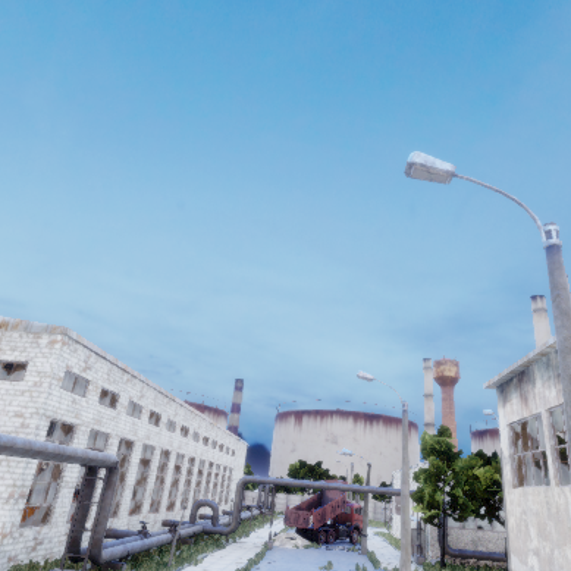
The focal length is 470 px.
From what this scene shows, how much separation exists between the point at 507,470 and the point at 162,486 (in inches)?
1253

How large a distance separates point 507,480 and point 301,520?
93.8 ft

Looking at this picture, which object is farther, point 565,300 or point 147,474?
point 147,474

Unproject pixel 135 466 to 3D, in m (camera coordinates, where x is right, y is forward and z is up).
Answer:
(-11.15, 36.28, -13.60)

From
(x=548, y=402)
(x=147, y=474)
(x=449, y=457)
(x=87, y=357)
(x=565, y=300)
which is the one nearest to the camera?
(x=565, y=300)

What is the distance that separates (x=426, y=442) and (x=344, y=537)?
70.1 feet

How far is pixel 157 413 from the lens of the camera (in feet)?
132

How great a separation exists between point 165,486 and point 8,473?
22080 mm

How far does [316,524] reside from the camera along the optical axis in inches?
1754

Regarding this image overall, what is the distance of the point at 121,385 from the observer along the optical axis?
1293 inches

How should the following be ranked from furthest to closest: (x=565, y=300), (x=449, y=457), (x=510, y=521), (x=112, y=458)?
(x=449, y=457) > (x=112, y=458) > (x=510, y=521) > (x=565, y=300)

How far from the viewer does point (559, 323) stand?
23.1 feet

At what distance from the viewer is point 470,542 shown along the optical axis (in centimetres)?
3935

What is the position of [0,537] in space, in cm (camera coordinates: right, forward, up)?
(-1268, 2198, -1132)

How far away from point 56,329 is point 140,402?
1261cm

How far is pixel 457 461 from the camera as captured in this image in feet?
116

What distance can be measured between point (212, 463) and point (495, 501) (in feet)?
119

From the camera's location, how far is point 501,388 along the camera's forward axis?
2183cm

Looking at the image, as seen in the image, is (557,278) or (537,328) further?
(537,328)

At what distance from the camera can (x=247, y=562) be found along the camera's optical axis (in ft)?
99.2

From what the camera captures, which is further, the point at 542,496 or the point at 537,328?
the point at 537,328

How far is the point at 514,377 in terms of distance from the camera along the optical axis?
66.5ft

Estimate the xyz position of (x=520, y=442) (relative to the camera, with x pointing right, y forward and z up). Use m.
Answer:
(10.04, 19.67, -6.71)
